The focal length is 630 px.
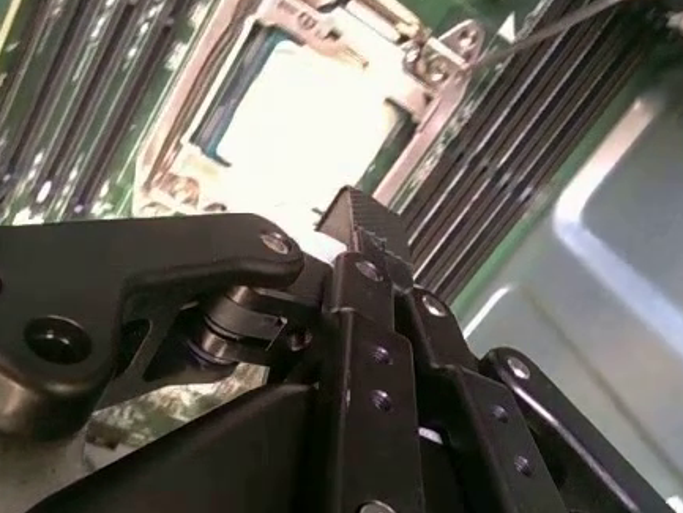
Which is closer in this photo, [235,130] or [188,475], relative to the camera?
[188,475]

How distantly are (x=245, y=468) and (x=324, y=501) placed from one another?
1.1 centimetres

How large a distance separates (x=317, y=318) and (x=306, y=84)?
0.086 m

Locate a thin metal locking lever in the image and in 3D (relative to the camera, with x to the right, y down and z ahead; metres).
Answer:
[568, 24], at (0.066, -0.068, 0.182)

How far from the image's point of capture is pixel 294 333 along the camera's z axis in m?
0.114

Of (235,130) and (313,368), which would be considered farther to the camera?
(235,130)

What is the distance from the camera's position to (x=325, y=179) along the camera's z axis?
189 mm

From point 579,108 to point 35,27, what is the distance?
6.32 inches

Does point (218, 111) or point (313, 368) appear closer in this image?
point (313, 368)

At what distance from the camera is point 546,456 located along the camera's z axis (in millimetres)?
106

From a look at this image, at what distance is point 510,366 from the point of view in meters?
0.117

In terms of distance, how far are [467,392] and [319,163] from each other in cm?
10.5

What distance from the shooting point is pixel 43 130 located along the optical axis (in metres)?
0.170

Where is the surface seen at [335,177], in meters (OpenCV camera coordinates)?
(-0.002, -0.024, 0.189)

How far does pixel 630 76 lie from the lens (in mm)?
199

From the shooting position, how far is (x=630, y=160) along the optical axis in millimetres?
202

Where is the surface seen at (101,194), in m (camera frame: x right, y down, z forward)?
(-0.071, -0.018, 0.185)

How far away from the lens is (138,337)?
0.305 feet
